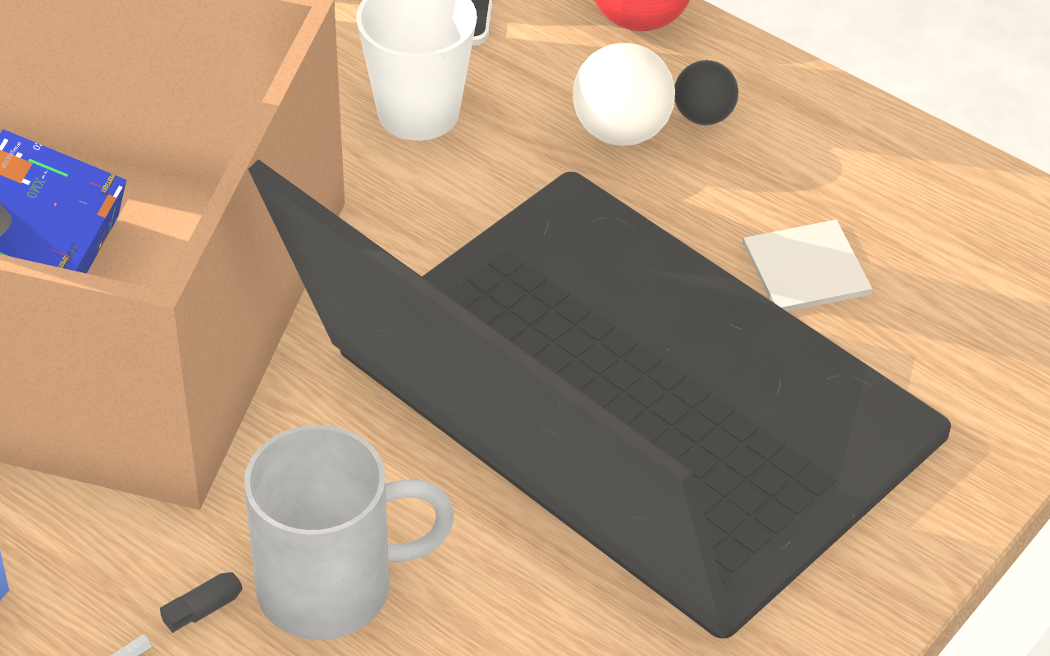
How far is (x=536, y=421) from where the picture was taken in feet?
4.230

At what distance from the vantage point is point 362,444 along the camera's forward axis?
4.338 feet

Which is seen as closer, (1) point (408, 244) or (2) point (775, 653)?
(2) point (775, 653)

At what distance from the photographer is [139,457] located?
138.9 cm

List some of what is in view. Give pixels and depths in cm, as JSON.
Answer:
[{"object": "laptop", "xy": [644, 357], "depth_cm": 147.7}]

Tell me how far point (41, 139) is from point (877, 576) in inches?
24.17

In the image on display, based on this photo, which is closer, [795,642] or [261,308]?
[795,642]

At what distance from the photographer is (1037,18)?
3.077 metres

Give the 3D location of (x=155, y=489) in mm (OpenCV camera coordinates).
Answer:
(-211, 93, 1408)

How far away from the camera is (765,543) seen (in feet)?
4.545

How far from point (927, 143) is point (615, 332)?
0.919ft

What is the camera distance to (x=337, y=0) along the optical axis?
1714mm

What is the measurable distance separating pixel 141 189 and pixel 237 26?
15.7cm

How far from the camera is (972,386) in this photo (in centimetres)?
148.3

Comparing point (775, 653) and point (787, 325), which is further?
point (787, 325)

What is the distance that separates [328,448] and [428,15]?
15.32 inches

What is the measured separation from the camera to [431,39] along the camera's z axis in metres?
1.628

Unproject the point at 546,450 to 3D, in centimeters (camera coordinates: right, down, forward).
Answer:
(1.2, 6.6, 131.8)
